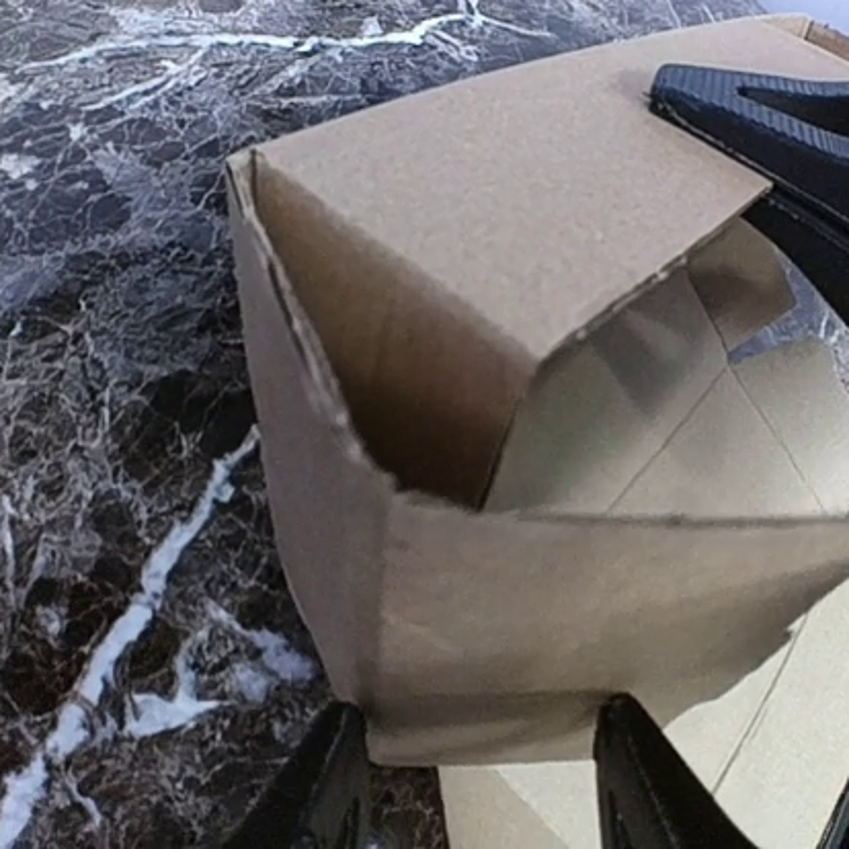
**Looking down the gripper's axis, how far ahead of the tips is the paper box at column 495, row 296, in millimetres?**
Something like 8 millimetres.

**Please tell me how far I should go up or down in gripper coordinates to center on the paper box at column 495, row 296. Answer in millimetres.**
You'd move 63 millimetres up.

